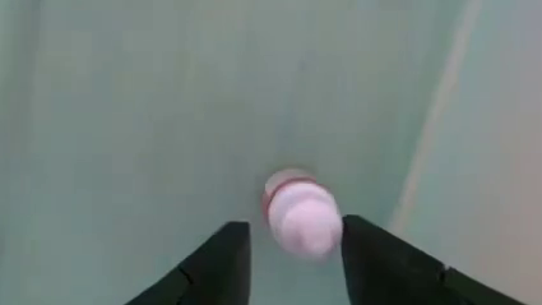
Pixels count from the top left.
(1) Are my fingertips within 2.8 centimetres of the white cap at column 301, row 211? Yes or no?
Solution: yes
